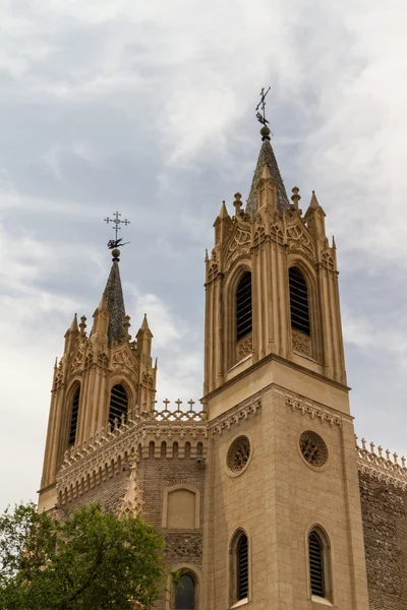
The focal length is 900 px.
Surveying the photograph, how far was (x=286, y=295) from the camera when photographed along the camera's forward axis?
3722 centimetres

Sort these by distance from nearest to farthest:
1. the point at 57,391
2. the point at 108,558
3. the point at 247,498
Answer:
the point at 108,558, the point at 247,498, the point at 57,391

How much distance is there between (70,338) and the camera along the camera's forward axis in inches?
1964

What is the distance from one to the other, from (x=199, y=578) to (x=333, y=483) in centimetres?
609

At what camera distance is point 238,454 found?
34.4m

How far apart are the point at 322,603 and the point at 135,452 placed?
31.3ft

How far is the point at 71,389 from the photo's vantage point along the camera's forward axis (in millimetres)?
47562

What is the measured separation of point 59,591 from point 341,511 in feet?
39.1

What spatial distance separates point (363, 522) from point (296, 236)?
1262 centimetres

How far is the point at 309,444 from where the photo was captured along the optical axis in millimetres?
34312

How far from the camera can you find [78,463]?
40281mm

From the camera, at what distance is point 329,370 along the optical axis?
36781mm

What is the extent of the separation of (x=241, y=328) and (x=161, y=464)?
6.64 metres

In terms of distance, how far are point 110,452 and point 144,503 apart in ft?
13.7

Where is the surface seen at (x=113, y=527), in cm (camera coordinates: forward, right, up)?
(2711, -271, -668)

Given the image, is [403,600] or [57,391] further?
[57,391]

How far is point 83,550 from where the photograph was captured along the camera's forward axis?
26.9m

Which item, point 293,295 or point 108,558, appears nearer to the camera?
point 108,558

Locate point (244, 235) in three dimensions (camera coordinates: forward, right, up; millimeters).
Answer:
(40094, 1831, 3097)

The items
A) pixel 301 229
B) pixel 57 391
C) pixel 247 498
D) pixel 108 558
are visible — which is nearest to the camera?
pixel 108 558

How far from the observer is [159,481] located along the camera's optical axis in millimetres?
35250

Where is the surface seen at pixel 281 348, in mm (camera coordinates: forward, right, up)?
(35312, 3046, -1692)

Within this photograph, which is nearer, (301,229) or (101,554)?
(101,554)
